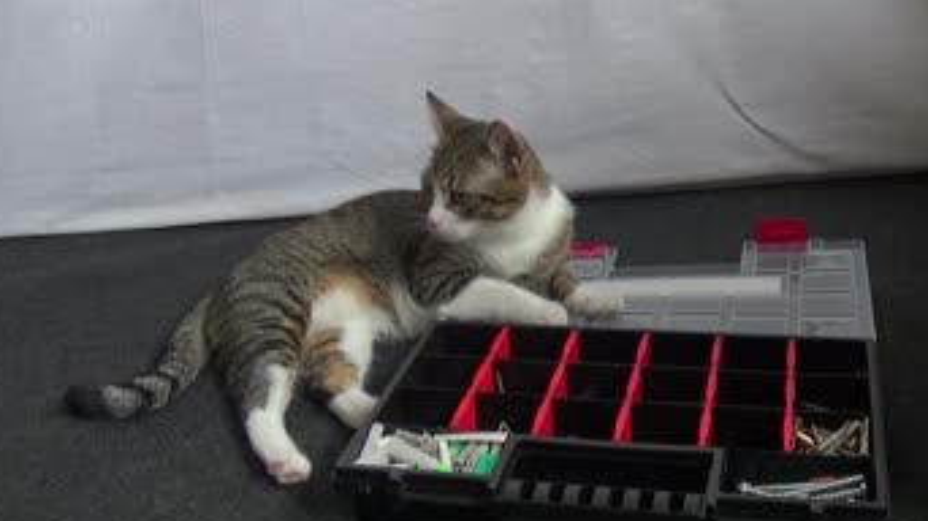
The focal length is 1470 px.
Q: Is the transparent plastic lid seen at <742, 291> or the black plastic organizer case seen at <633, 432> the nearer one?
A: black plastic organizer case
